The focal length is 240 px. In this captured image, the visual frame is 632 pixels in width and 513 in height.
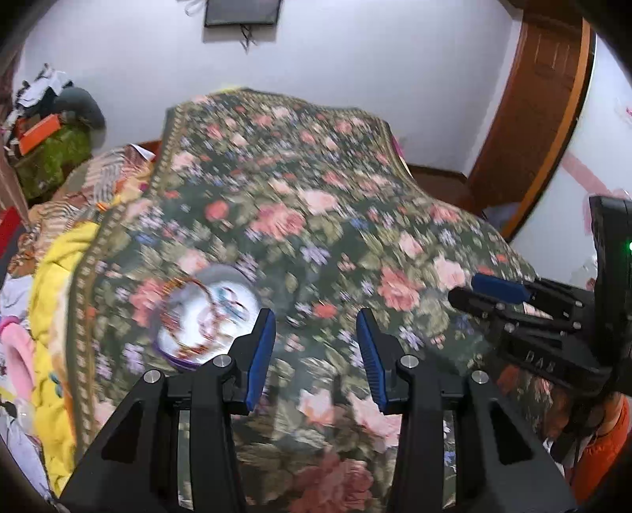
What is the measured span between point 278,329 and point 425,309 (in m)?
0.16

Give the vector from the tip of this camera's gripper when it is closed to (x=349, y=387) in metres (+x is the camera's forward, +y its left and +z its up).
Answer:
(0.048, -0.027, -0.076)

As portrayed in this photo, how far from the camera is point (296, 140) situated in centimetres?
59.7

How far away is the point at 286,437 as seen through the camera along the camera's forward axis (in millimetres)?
140

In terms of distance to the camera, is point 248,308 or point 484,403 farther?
point 248,308

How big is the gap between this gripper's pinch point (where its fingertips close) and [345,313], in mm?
114

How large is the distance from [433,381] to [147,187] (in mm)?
559

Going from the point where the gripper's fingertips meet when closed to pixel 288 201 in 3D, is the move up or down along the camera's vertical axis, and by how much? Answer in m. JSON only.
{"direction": "up", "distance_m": 0.103}

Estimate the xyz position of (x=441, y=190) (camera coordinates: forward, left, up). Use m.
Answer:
(1.831, -1.064, 0.543)

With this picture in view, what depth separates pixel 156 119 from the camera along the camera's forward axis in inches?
42.38

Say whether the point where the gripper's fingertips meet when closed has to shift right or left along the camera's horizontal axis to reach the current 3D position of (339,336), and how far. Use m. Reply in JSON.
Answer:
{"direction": "right", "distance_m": 0.021}

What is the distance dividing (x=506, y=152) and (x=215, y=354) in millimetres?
2245

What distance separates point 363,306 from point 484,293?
123 mm

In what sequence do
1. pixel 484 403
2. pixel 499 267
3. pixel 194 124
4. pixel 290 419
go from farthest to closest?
1. pixel 194 124
2. pixel 499 267
3. pixel 290 419
4. pixel 484 403

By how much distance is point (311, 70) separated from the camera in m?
1.15

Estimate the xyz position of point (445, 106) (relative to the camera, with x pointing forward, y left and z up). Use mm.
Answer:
(1463, -1015, 1169)

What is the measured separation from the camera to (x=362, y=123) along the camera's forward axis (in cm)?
74.4

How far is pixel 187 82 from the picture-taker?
3.244ft

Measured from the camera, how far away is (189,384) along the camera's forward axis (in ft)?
0.22

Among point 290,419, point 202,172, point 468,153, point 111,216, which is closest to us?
point 290,419

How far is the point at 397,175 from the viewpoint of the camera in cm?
69.4

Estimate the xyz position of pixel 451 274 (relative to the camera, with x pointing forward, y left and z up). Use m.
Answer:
(0.261, -0.162, -0.024)

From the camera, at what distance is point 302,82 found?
47.23 inches

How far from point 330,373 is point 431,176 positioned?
2.23 m

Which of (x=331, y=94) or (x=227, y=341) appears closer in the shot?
(x=227, y=341)

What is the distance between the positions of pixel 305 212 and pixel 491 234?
0.30 meters
